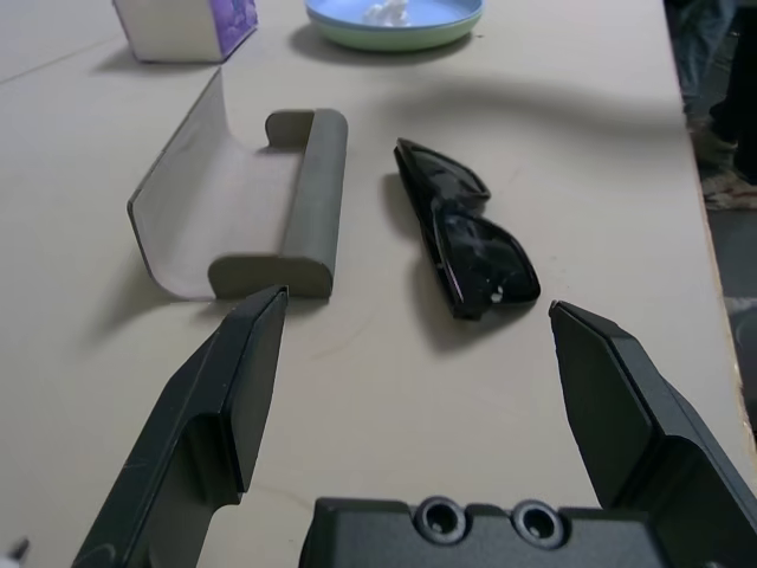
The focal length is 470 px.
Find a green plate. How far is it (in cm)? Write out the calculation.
Position in the image: (396, 39)
Edge pixels: (315, 26), (473, 26)
Size in pixels = 473 - 315 = 158 px
Physical size ≈ 16.2 cm
Depth = focal length × physical size / size in pixels = 470 × 16.2 / 158 = 48.2 cm
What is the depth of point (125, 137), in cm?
34.8
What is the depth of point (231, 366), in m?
0.089
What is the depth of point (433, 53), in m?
0.460
